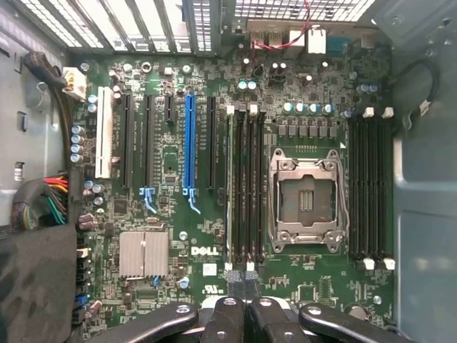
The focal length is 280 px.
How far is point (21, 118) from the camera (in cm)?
21.4
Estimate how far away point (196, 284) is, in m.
0.275
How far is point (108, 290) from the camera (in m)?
0.270
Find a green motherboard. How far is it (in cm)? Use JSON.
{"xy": [197, 113], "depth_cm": 28.2}
